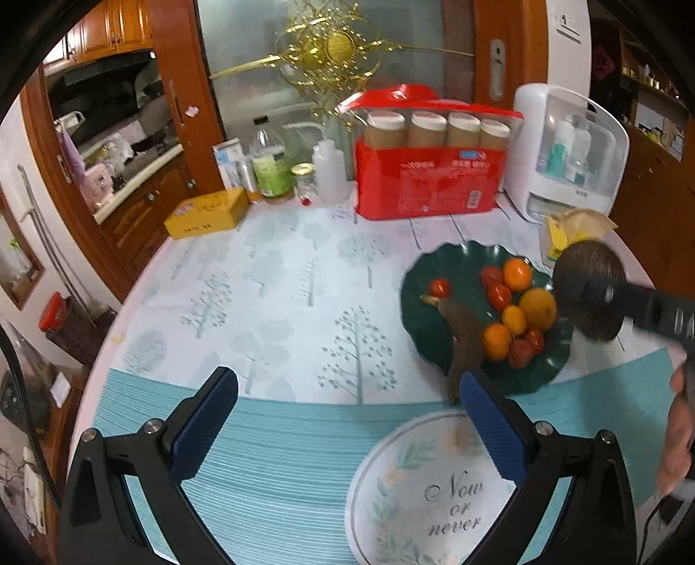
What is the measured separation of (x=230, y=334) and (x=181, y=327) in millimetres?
94

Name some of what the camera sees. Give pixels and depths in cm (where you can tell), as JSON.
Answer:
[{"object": "yellow box", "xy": [206, 213], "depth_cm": 47.8}, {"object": "white cabinet", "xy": [569, 157]}, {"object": "long brown banana", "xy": [467, 343], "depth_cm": 24.2}, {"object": "plate", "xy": [415, 304], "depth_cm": 32.0}]

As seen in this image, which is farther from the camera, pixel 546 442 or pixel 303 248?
pixel 303 248

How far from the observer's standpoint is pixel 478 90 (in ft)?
1.35

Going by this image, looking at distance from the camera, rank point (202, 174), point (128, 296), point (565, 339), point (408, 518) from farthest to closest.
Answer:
point (202, 174) > point (128, 296) > point (565, 339) > point (408, 518)

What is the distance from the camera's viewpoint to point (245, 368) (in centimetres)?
29.7

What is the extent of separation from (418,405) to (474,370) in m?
0.17

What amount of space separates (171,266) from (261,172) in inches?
10.44

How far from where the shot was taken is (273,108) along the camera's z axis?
0.49 m

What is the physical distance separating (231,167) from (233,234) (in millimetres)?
185

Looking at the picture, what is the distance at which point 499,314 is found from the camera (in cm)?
30.4

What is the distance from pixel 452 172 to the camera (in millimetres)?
387

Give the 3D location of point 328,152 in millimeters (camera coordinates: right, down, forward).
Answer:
(-33, -268, 455)

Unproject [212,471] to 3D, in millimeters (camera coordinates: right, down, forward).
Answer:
(-142, 188, 212)

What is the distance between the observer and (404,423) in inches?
9.49

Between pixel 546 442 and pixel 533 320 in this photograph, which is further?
pixel 533 320

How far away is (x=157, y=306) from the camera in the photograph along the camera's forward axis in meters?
0.38

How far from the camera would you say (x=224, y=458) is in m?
0.22
